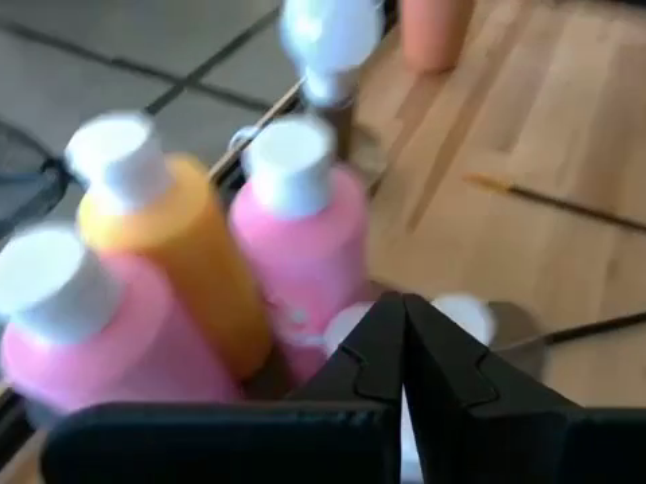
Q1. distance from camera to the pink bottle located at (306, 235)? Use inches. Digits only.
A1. 5.9

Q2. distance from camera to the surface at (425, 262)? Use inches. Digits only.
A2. 12.0

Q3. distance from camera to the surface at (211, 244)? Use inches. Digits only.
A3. 6.9

